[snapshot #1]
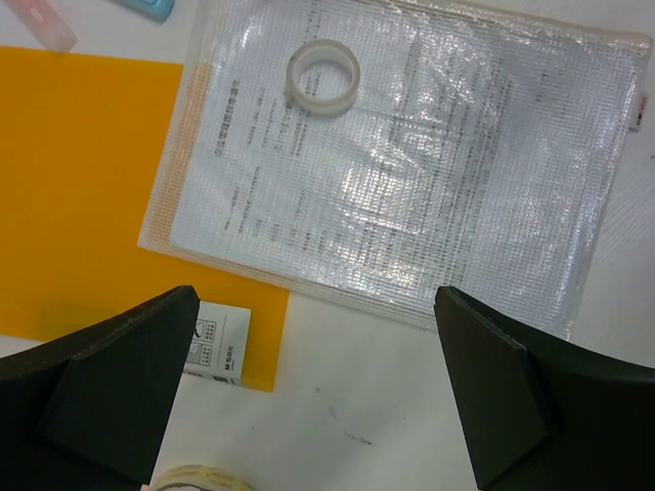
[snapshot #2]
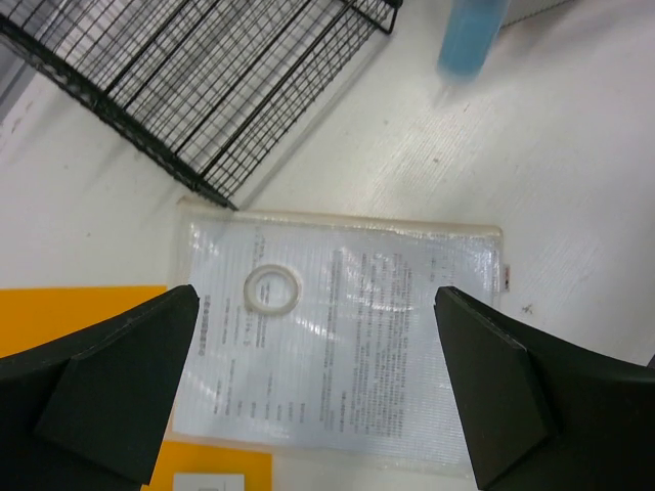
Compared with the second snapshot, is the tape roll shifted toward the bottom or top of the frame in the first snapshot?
Top.
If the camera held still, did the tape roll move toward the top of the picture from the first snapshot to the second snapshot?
No.
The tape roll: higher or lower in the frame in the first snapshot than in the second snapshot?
Higher.
